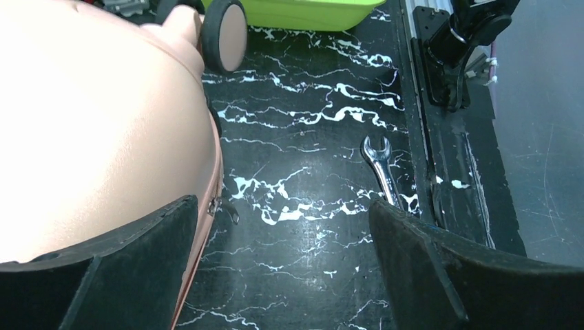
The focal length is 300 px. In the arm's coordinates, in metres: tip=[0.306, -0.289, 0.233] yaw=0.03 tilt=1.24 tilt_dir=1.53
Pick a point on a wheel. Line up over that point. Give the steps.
Wheel: at (224, 30)
Where the gripper would land: (248, 246)
Offset right in the picture ≈ -0.038 m
Offset up in the picture ≈ 0.124 m
Picture right, in the arm's axes = (cos(yaw), sin(yaw)) = (cos(0.03), sin(0.03)) = (1.000, 0.030)
Picture up, in the arm's axes = (-sin(yaw), cos(yaw)) = (-0.030, 1.000)
Move = offset right · picture right + offset up · picture up = -0.038 · (1.000, 0.030) + 0.124 · (-0.030, 1.000) = (-0.042, 0.123) m
Goal = tip + move = (0.306, -0.289) + (-0.042, 0.123) = (0.264, -0.166) m
Length of the move = √((-0.042)² + 0.123²) = 0.130 m
Lined up already (within 0.02 m)? 0.130 ≥ 0.02, so no
